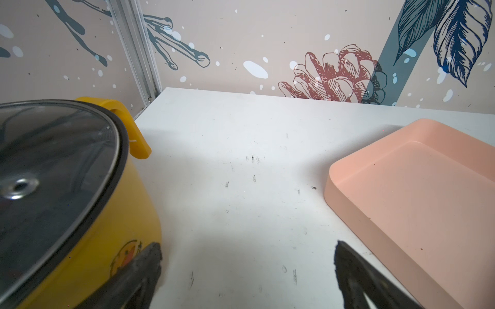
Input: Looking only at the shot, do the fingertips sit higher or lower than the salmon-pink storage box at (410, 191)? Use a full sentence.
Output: In the shot, the fingertips appear lower than the salmon-pink storage box at (410, 191).
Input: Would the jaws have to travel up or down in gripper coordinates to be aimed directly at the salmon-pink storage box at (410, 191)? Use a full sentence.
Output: In the tool frame, the vertical direction toward the salmon-pink storage box at (410, 191) is down.
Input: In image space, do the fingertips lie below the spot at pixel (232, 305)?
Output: No.
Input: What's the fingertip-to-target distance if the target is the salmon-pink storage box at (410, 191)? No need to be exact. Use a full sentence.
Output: From the end effector fingertips to the salmon-pink storage box it is 271 mm.
